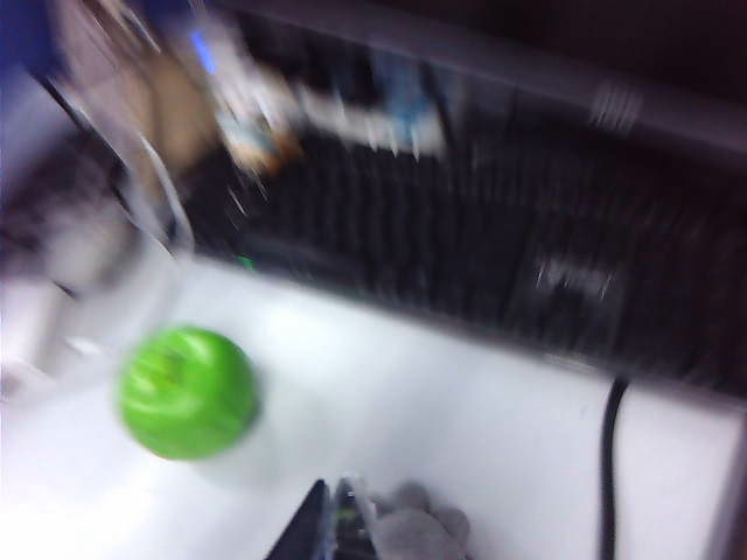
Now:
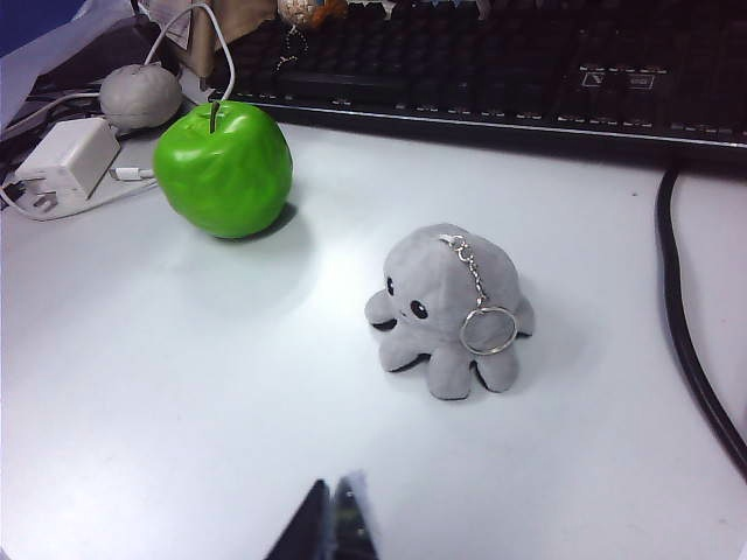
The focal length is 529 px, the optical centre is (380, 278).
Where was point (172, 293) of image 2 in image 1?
[146, 522]
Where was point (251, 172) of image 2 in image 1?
[217, 419]
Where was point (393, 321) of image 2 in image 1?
out of view
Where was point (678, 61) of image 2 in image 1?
[630, 275]
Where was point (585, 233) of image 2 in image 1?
[538, 462]
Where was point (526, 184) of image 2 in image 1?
[485, 387]
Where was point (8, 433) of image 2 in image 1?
out of view
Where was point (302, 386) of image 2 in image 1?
out of view
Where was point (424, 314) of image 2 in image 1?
out of view
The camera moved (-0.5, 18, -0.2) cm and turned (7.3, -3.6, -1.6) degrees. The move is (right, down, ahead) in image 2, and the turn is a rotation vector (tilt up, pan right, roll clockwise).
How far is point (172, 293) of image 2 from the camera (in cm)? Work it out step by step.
Same point in image 1: (146, 522)
Lens distortion: small
With the camera's turn undone = (146, 522) rotated by (-7.3, 3.6, 1.6) degrees = (162, 595)
Parallax in y = 595 - 293 = 302 px
Pixels from centre = 595 - 278 = 317 px
Depth = (focal length · move down - pixels from centre · move ahead) / parallax = (529 · 18 - 317 · (-0.2)) / 302 = (9522 - (-63.4)) / 302 = 9585.4 / 302 = 31.7 cm
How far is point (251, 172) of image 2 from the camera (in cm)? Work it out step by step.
Same point in image 1: (217, 419)
Lens distortion: small
With the camera's turn undone = (217, 419) rotated by (-7.3, 3.6, 1.6) degrees = (242, 487)
Parallax in y = 487 - 172 = 315 px
Pixels from centre = 487 - 278 = 209 px
Depth = (focal length · move down - pixels from centre · move ahead) / parallax = (529 · 18 - 209 · (-0.2)) / 315 = (9522 - (-41.8)) / 315 = 9563.8 / 315 = 30.4 cm
